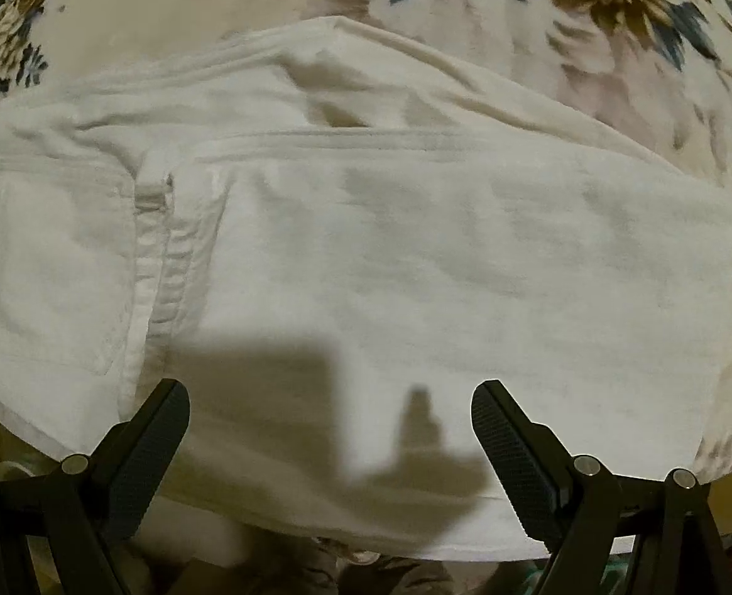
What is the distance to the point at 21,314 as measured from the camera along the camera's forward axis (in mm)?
176

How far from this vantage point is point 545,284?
0.540ft

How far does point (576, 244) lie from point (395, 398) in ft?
0.367

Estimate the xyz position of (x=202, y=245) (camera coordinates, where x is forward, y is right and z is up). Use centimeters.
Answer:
(17.6, -8.0, 2.5)

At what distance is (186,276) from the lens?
0.577 feet

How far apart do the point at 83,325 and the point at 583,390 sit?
26.6 centimetres

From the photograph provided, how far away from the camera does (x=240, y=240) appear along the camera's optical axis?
0.174m

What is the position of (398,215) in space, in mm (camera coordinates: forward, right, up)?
(167, 15, 36)

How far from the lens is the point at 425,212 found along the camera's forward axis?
0.167 metres

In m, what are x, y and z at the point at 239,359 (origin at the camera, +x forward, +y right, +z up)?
(0.167, -0.057, -0.028)

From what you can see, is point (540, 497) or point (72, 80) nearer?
point (540, 497)

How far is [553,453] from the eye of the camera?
7.8 centimetres

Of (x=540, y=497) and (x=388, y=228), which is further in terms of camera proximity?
(x=388, y=228)

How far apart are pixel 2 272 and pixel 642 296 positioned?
1.277ft

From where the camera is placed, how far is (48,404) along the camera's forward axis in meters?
0.175

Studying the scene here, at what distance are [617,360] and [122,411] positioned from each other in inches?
10.28

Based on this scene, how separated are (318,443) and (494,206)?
13.2 centimetres

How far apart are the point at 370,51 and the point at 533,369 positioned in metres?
0.171

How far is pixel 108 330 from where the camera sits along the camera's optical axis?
0.177m

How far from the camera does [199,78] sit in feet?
0.566

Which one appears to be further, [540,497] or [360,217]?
[360,217]
